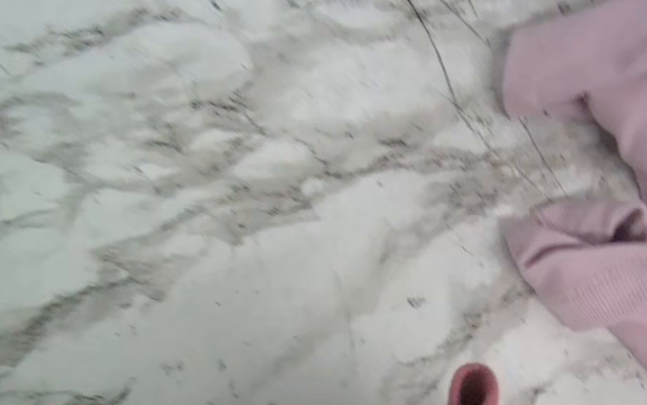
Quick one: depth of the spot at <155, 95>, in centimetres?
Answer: 35.2cm.
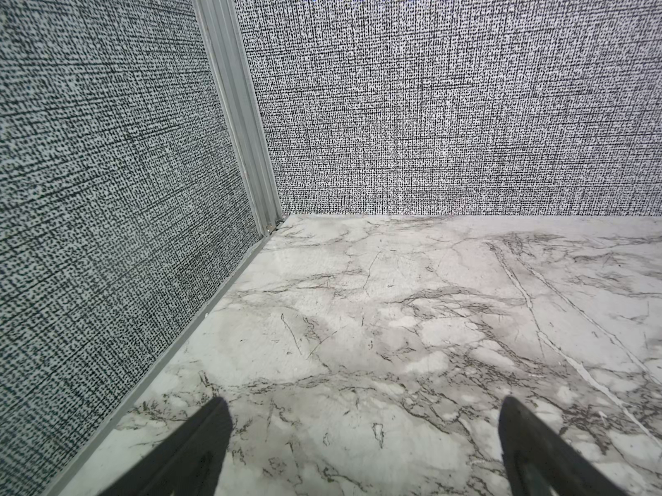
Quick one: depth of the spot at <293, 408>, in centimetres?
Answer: 22.2cm.
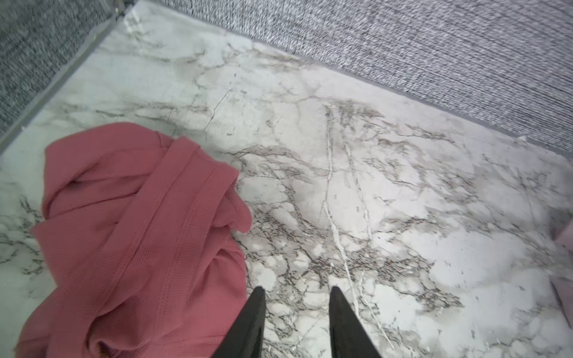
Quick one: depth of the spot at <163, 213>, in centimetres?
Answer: 16.6cm.
